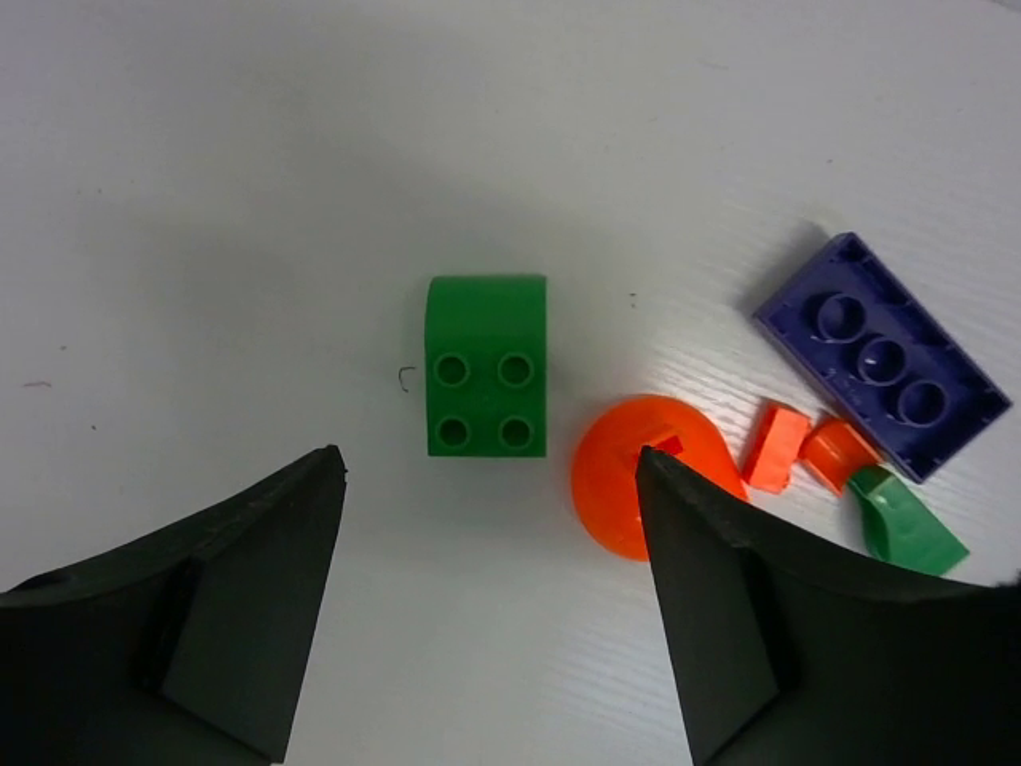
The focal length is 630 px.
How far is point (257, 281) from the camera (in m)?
0.179
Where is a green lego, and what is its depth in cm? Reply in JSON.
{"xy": [484, 319], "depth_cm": 16.0}
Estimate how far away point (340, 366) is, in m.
0.181
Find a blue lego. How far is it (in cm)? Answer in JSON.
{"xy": [846, 315], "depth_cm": 16.4}
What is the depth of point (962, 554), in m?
0.169
